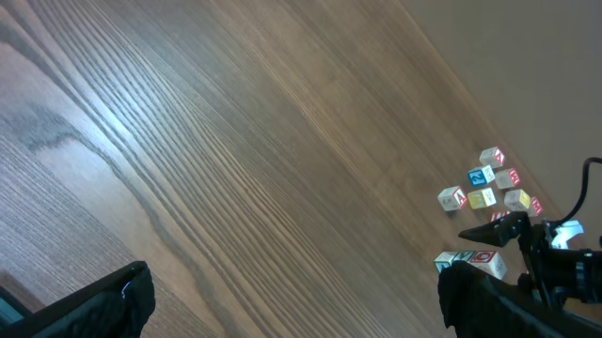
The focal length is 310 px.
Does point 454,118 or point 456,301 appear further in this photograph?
point 454,118

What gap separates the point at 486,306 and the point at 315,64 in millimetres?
440

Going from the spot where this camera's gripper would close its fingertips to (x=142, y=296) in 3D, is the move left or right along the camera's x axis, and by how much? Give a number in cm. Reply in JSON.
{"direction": "left", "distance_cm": 4.6}

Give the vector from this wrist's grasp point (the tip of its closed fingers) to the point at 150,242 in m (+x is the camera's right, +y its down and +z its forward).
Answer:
(-0.153, 0.041, 0.214)

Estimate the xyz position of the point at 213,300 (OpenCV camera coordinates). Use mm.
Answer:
(-94, 139, 322)

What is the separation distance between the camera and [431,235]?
0.49 m

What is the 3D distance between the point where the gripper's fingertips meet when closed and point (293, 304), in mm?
294

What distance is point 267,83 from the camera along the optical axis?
0.42 m

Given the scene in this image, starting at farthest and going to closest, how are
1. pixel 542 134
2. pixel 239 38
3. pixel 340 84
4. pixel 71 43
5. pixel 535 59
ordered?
pixel 542 134
pixel 535 59
pixel 340 84
pixel 239 38
pixel 71 43

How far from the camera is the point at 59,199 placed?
283mm

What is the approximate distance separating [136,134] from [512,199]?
0.66 m

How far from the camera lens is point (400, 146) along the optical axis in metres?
0.51

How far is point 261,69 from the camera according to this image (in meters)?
0.42

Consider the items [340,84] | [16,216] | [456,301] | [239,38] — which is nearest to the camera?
[456,301]

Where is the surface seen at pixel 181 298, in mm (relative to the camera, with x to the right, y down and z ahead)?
(-124, 131, 309)

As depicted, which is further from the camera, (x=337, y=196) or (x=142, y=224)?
(x=337, y=196)

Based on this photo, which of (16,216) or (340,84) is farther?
(340,84)

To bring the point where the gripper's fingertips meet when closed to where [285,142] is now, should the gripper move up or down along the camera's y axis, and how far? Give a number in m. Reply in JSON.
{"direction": "up", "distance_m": 0.071}

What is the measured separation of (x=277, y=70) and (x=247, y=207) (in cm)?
19.9

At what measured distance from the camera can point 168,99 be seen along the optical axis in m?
0.35

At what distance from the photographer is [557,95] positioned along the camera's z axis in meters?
0.56

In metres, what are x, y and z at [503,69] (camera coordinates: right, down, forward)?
(0.391, -0.196, 0.588)

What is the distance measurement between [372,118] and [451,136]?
192 mm

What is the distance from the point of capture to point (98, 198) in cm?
29.8

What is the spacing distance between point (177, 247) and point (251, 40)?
0.29m

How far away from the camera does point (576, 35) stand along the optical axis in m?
0.49

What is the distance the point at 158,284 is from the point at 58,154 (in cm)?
15.9
